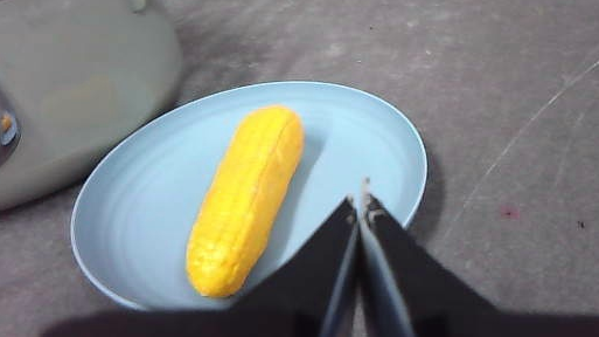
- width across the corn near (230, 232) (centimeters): 3.8
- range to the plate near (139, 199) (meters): 0.321
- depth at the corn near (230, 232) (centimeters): 25.4
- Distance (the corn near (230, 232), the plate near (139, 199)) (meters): 0.099
